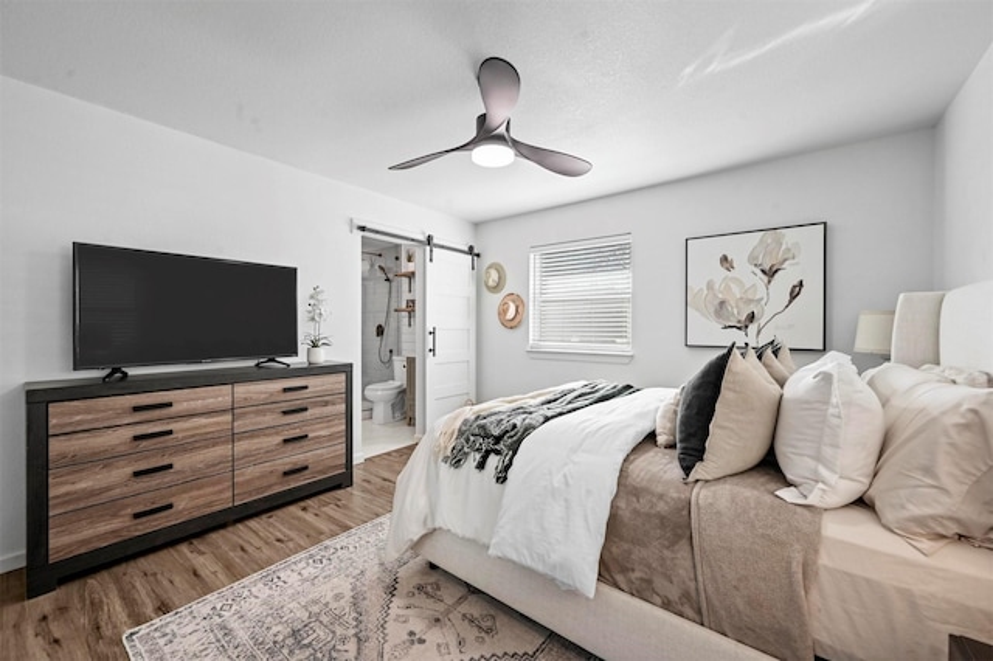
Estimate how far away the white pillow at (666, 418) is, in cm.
183.6
